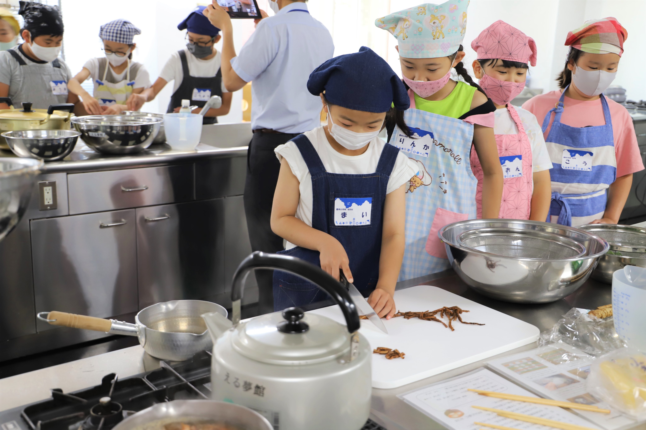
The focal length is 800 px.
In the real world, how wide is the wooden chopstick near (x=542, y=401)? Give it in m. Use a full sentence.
The width across the wooden chopstick near (x=542, y=401) works out to 0.01 meters.

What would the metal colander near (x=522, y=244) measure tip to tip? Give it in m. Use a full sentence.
At full length, the metal colander near (x=522, y=244) measures close to 0.32 meters.

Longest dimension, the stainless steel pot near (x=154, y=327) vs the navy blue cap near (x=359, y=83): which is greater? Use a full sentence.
Measured along its longest side, the larger of the stainless steel pot near (x=154, y=327) and the navy blue cap near (x=359, y=83) is the stainless steel pot.

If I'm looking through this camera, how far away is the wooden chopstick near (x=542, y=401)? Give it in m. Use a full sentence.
Measured from the camera, the wooden chopstick near (x=542, y=401) is 1.44 meters away.

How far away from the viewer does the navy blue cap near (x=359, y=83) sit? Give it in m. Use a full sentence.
The camera sees the navy blue cap near (x=359, y=83) at a depth of 1.86 meters.

